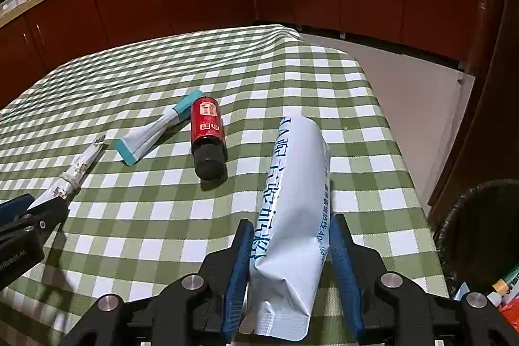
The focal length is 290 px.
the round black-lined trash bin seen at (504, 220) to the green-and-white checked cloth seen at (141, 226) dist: 33.0 cm
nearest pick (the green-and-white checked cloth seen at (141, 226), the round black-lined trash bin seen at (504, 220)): The green-and-white checked cloth
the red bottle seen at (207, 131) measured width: 2.2 cm
